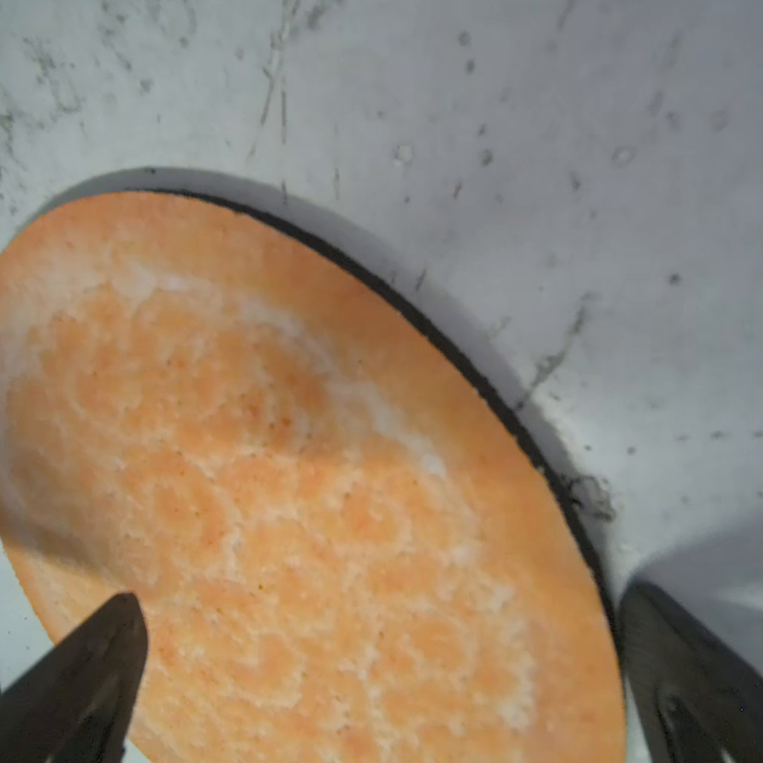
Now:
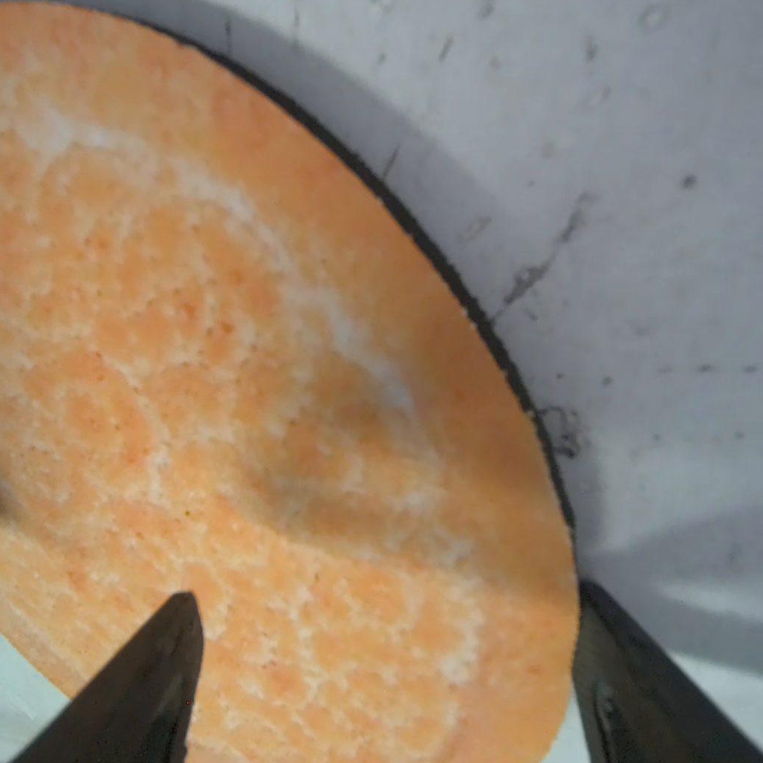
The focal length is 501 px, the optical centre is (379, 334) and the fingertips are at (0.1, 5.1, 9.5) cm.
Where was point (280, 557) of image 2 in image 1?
[346, 620]
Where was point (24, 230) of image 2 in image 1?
[118, 357]
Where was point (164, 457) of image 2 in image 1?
[238, 537]
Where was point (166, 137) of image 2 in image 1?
[229, 278]
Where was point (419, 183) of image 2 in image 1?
[447, 294]
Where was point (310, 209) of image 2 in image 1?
[346, 322]
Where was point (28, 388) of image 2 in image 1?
[123, 485]
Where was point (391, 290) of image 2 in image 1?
[416, 378]
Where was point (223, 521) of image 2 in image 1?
[293, 592]
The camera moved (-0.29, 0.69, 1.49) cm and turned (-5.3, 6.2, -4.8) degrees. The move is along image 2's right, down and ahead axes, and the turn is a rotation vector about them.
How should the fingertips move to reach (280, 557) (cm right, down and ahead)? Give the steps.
Match in image 1: (346, 620)
Lens distortion: small
With the camera's turn undone = (346, 620) rotated by (5.3, -6.2, 4.8) degrees = (272, 559)
Parallax in x = 272 - 280 = -8 px, too small to triangulate
Estimated depth ≈ 10.9 cm
Right of the camera ≈ -2.2 cm
Down from the camera ≈ 4.5 cm
Offset = (right, down, depth) - fingertips = (-2.2, 4.5, 10.9) - (0.1, 5.1, 9.5) = (-2.3, -0.6, 1.4) cm
Is that point where the fingertips would close? maybe
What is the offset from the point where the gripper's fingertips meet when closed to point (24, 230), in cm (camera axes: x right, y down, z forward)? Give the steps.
Match in image 1: (118, 357)
Lens distortion: small, but non-square pixels can throw off triangulation
Estimated depth ≈ 10.1 cm
Right of the camera = (x - centre x) * depth / focal length = (24 - 379) * 10.1 / 501 = -7.2 cm
Down from the camera = (y - centre y) * depth / focal length = (230 - 334) * 10.1 / 501 = -2.1 cm
Offset = (right, down, depth) - fingertips = (-7.2, -2.1, 10.1) - (0.1, 5.1, 9.5) = (-7.3, -7.2, 0.6) cm
Is that point where the fingertips would close? no
